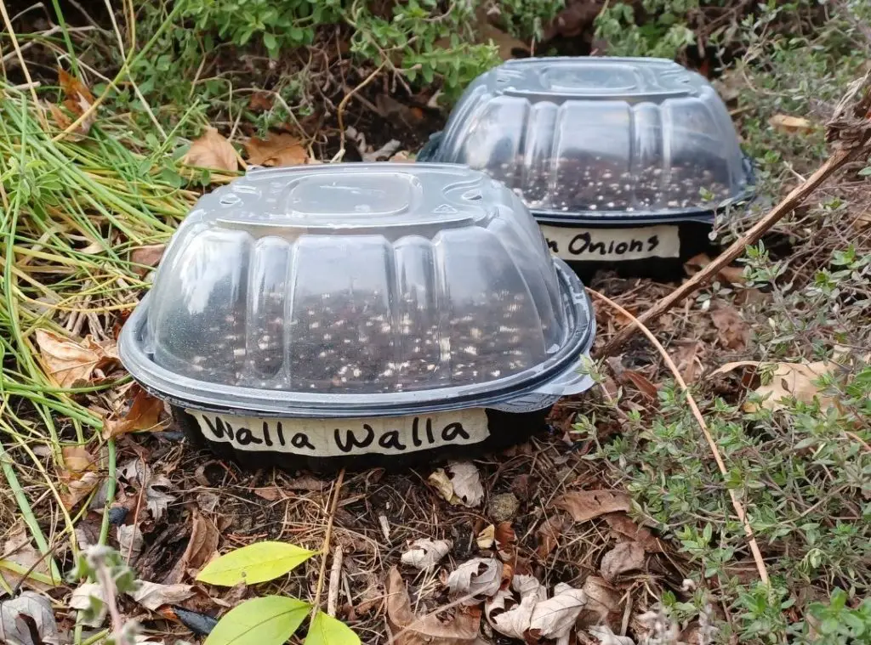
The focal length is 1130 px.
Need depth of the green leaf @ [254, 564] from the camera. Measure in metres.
0.527
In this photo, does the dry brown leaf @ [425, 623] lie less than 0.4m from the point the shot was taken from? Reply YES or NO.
NO.
